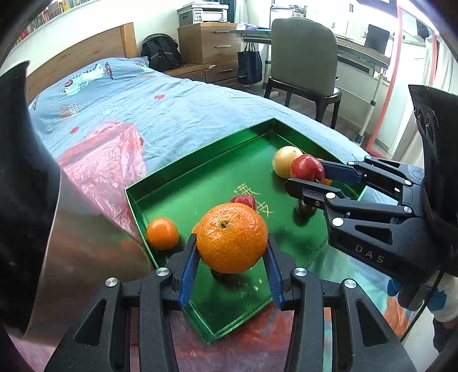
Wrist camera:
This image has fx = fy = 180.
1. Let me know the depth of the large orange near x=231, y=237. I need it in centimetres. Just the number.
9.2
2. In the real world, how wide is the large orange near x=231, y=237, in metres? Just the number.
0.044
